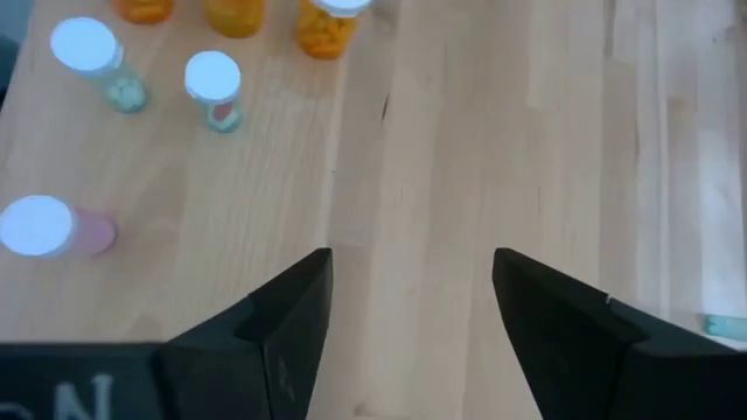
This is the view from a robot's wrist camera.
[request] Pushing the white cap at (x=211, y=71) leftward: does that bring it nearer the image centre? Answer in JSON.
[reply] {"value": "no"}
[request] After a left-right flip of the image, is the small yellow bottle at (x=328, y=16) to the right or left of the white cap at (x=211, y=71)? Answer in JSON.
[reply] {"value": "left"}
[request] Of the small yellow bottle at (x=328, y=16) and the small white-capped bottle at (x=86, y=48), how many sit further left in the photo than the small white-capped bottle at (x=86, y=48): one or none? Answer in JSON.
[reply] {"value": "none"}
